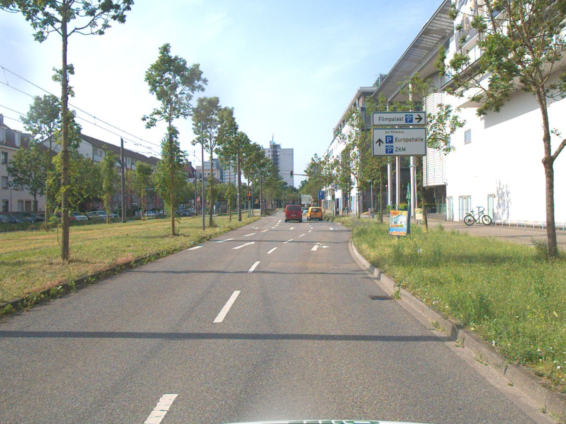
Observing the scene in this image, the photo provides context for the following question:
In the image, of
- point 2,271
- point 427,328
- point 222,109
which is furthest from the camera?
point 222,109

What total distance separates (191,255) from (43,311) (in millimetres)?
9859

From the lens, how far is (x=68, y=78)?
45.8ft

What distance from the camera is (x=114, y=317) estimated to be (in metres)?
8.06

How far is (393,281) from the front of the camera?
11.3 m

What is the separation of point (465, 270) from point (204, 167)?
933 inches

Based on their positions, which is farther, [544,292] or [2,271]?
[2,271]

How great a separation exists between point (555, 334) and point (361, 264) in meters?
10.6

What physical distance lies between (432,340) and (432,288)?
249 cm

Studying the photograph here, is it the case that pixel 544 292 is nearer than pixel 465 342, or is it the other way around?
pixel 465 342

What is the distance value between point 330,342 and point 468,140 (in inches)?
1722

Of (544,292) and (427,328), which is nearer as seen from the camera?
(427,328)

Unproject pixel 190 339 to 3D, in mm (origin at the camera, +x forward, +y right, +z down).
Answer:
(6782, -1094, 1434)

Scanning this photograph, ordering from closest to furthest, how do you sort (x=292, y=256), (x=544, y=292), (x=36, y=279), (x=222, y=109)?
(x=544, y=292) → (x=36, y=279) → (x=292, y=256) → (x=222, y=109)

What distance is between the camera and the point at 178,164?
26826mm

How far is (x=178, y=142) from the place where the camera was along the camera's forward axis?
26996 millimetres

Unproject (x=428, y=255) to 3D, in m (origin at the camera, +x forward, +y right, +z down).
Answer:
(14.90, 3.83, 1.10)

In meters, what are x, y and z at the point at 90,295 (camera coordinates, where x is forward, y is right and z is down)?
(10.06, -3.35, 1.38)

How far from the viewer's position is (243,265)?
50.3ft

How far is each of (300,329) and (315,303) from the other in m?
2.06

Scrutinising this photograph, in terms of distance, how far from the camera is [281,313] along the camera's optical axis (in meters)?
8.43

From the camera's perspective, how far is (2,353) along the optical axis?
6.16 metres

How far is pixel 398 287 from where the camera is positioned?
10439 mm
